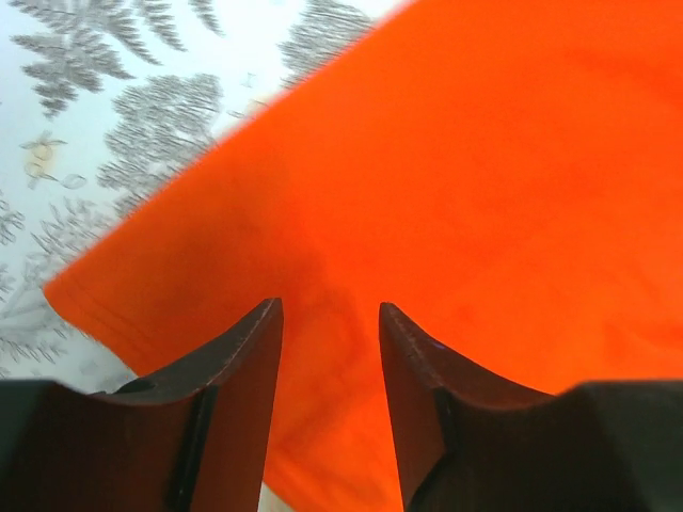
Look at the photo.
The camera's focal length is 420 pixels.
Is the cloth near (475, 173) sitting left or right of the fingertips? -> It's right for the cloth near (475, 173).
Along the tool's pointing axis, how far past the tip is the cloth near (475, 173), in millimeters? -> 82 millimeters in the pointing direction.
